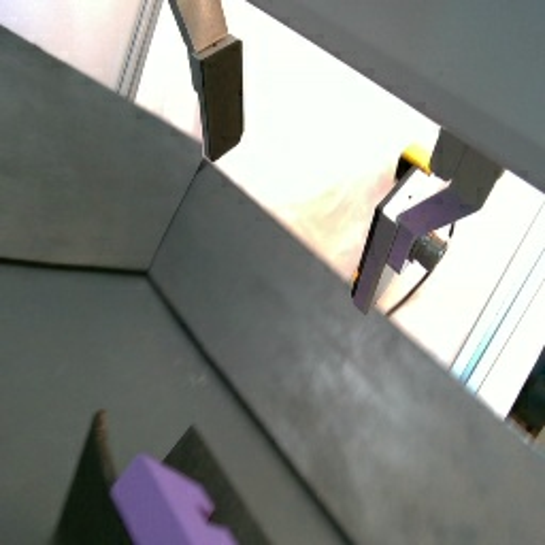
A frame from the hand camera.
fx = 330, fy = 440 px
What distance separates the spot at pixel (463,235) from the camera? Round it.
I'd say 50 centimetres.
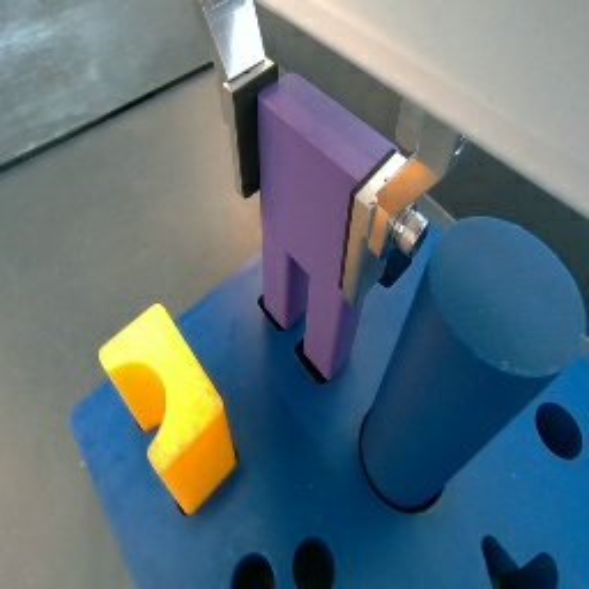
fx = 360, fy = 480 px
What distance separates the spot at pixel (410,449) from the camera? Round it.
I'd say 13 centimetres.
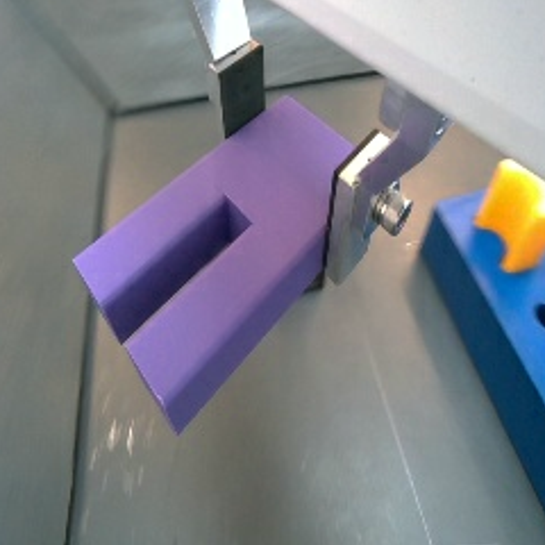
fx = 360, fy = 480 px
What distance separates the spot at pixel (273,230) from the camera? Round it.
I'd say 13 centimetres.
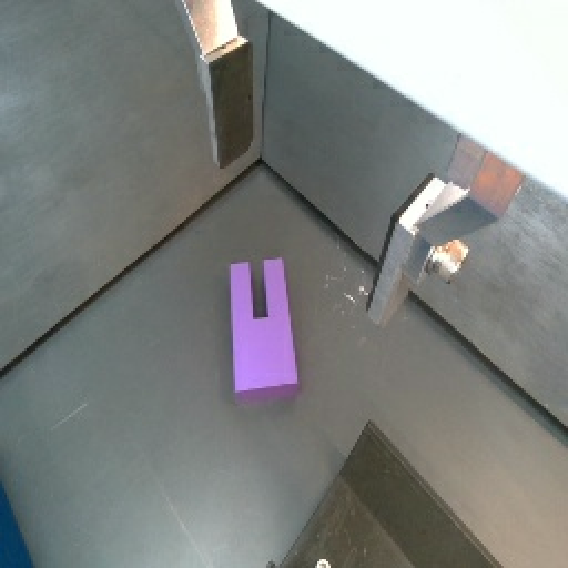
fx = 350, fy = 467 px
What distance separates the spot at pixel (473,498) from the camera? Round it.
I'd say 26 centimetres.
